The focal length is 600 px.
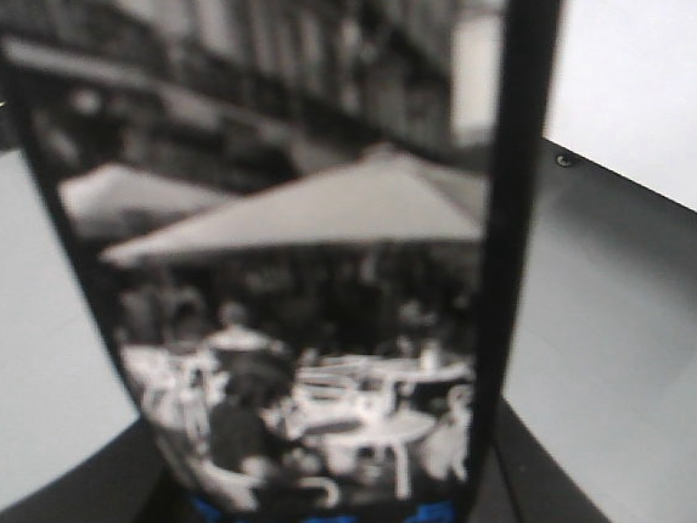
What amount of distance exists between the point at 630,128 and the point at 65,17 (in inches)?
50.10

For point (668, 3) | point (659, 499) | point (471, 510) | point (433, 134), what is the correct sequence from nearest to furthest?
1. point (433, 134)
2. point (471, 510)
3. point (668, 3)
4. point (659, 499)

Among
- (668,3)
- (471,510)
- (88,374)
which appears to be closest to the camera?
(471,510)

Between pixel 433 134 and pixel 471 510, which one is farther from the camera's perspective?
pixel 471 510

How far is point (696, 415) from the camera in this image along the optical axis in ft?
4.004

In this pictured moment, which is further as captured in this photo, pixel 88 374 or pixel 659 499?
pixel 88 374

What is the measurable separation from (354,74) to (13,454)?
1472 mm

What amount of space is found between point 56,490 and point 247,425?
0.101 feet

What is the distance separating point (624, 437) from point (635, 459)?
1.74 inches

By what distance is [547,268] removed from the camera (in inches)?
57.93

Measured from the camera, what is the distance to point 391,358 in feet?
0.192

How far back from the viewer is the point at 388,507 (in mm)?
67

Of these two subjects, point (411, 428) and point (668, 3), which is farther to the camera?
point (668, 3)

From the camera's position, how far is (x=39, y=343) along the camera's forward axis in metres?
1.440

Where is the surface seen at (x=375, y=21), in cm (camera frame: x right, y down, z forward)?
(0.2, -1.9, 4.6)

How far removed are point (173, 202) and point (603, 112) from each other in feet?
4.177

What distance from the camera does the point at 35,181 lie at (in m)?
0.052

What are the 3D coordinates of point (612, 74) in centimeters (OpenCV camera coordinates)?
(49.0, -34.8, 111.8)

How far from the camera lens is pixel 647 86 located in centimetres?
108.1

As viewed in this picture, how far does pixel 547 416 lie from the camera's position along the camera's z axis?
124.2cm

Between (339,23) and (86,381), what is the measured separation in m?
1.475

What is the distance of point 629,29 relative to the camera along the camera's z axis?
1.040m

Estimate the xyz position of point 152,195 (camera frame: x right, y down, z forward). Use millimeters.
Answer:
(-17, -6, 52)
